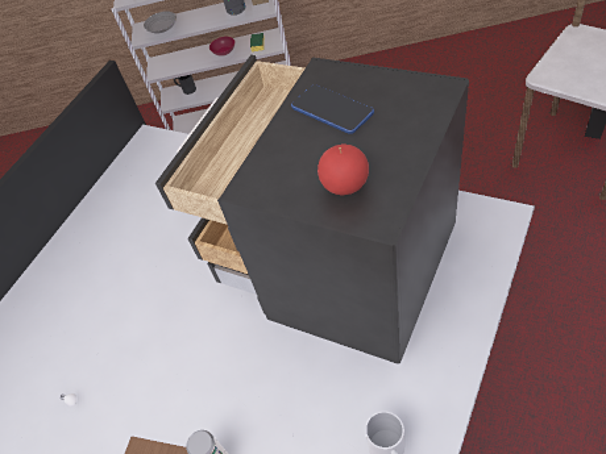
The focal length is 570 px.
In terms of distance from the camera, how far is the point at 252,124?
3.973 feet

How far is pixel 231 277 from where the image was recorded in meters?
1.226

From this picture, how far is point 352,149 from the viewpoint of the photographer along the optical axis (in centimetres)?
90.2

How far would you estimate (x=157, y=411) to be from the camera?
1.198 m

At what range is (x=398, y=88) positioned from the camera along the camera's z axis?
3.556ft

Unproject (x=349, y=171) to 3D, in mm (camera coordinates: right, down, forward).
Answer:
(71, -85, 886)

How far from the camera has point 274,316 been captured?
1.267 m

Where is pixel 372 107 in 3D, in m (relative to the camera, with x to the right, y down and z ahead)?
(0.126, -0.219, 1.064)

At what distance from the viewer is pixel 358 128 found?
1035 mm

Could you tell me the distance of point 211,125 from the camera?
113.8 cm

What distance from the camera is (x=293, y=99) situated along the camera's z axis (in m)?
1.114
